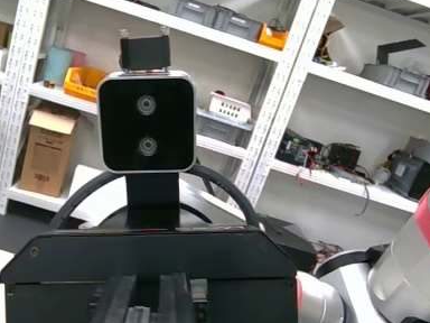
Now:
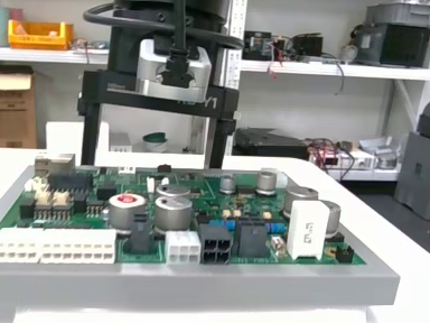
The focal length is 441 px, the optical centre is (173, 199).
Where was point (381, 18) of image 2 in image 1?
[419, 153]
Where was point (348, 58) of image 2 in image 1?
[379, 180]
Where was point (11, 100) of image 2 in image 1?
[51, 138]
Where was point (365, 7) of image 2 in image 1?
[408, 135]
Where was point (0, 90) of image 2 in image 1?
[43, 128]
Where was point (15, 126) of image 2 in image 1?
[47, 161]
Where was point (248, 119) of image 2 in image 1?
[268, 207]
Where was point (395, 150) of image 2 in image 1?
hidden
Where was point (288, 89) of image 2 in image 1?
[314, 190]
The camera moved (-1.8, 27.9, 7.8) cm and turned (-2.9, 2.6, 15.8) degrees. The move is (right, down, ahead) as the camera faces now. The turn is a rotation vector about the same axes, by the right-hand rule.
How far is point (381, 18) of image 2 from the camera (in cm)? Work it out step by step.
Same point in image 1: (419, 153)
Lens distortion: small
With the camera's turn undone = (419, 153) rotated by (2.9, -2.6, -15.8) degrees = (372, 70)
Parallax in y = 70 − 18 = 52 px
Pixels from centre = 70 − 199 = -129 px
Depth = (focal length × move down − pixels from centre × move ahead) ÷ parallax = (441 × 27.9 − (-129) × 7.8) ÷ 52 = (12303.9 − (-1006.2)) ÷ 52 = 13310.1 ÷ 52 = 256.0 cm
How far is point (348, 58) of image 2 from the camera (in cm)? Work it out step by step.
Same point in image 1: (379, 180)
Lens distortion: small
With the camera's turn undone = (379, 180) rotated by (2.9, -2.6, -15.8) degrees = (341, 106)
Parallax in y = 106 − 58 = 48 px
Pixels from centre = 106 − 199 = -93 px
Depth = (focal length × move down − pixels from centre × move ahead) ÷ parallax = (441 × 27.9 − (-93) × 7.8) ÷ 48 = (12303.9 − (-725.4)) ÷ 48 = 13029.3 ÷ 48 = 271.4 cm
